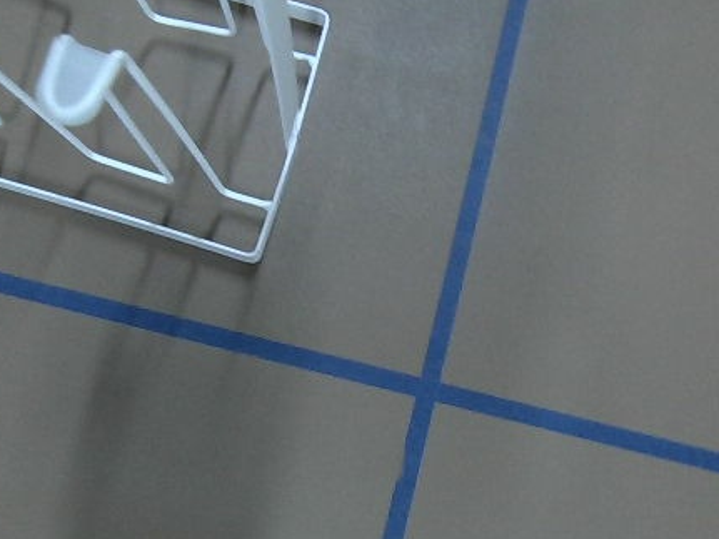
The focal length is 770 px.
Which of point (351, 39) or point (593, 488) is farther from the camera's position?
point (351, 39)

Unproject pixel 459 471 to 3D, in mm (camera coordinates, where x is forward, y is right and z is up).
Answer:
(371, 49, -99)

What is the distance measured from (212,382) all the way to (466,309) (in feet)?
0.428

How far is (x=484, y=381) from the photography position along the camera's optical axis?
1.246 ft

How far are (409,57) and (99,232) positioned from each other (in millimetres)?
181

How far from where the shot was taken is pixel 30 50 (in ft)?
1.308

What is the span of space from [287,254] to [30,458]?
155mm

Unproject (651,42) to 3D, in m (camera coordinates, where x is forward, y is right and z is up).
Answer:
(0.417, 0.156, 0.121)

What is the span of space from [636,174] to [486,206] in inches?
3.22

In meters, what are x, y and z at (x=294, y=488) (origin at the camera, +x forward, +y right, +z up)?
(0.366, -0.031, -0.105)

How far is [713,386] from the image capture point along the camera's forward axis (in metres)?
0.385

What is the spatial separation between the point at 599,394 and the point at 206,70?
0.846 ft

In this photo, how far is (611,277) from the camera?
0.393 metres

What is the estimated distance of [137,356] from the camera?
374 mm

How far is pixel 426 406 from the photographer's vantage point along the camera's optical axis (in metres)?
0.377

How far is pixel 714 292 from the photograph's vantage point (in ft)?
1.291

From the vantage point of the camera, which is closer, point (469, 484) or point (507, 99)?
point (469, 484)

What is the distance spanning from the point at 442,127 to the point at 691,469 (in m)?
0.213

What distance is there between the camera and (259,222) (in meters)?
0.389

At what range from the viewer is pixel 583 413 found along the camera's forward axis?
14.92 inches

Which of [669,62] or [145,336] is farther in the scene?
[669,62]
